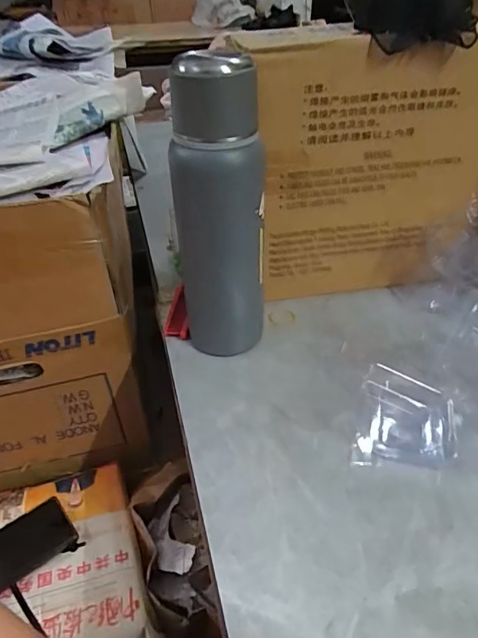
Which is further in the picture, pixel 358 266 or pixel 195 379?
pixel 358 266

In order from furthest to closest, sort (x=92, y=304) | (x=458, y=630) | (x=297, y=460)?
(x=92, y=304), (x=297, y=460), (x=458, y=630)

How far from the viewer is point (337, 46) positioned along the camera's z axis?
16.90 inches

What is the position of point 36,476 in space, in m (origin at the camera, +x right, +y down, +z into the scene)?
(-0.311, 0.242, 0.704)

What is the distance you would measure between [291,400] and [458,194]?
0.309m

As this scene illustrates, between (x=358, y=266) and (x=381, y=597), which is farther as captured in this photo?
(x=358, y=266)

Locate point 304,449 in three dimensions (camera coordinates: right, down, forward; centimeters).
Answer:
(5.8, 11.4, 40.1)

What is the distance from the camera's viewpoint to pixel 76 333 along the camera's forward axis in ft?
1.871

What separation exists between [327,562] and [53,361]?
0.416 m

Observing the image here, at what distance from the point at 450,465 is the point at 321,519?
0.402ft

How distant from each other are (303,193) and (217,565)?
1.210ft

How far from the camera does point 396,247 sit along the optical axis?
1.845 feet

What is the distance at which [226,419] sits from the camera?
17.02 inches

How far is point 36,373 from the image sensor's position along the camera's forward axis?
0.592m

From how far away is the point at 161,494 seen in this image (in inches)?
26.31

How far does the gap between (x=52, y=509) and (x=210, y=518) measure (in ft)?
1.911

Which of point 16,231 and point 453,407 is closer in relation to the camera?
point 453,407

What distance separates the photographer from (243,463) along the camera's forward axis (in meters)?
0.389

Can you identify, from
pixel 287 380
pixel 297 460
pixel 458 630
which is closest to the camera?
pixel 458 630

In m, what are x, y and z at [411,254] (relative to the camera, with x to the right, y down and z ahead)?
(0.211, -0.078, 0.568)

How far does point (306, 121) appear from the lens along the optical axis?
0.464 meters

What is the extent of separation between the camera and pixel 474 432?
1.332ft

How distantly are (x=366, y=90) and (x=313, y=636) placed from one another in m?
0.459
